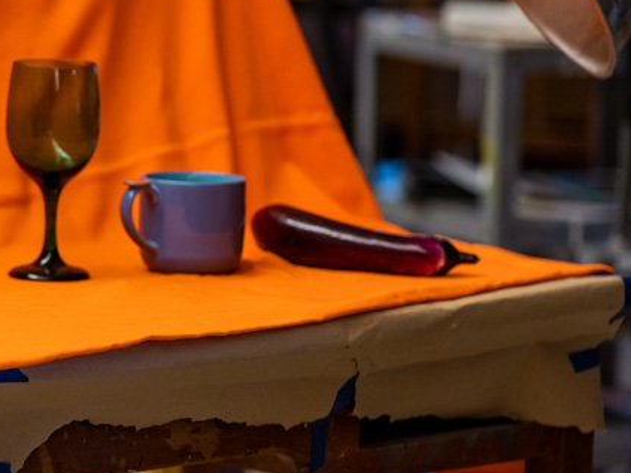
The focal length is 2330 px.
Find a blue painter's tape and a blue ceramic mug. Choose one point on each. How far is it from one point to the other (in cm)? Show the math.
Blue painter's tape: pixel (322, 427), depth ≈ 185.4 cm
Blue ceramic mug: pixel (187, 220), depth ≈ 199.5 cm
Offset across the image ≈ 19.3 cm
Depth offset = 199.5 - 185.4 = 14.1 cm
Distance = √(offset across the image² + depth offset²) = √(19.3² + 14.1²) = 23.9 cm
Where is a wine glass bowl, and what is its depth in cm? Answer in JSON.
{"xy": [51, 142], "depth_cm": 199.0}
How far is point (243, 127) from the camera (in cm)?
229.8
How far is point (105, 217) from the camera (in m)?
2.199
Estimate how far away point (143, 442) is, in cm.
178.2
